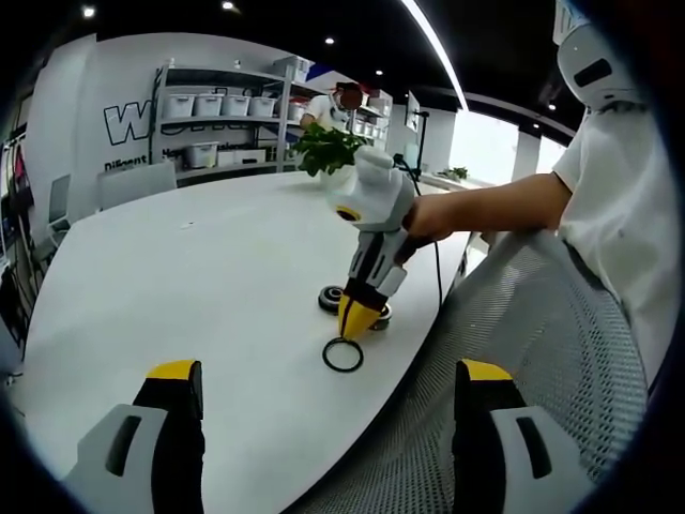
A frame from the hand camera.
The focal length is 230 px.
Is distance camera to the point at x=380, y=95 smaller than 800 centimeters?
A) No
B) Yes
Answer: B) Yes
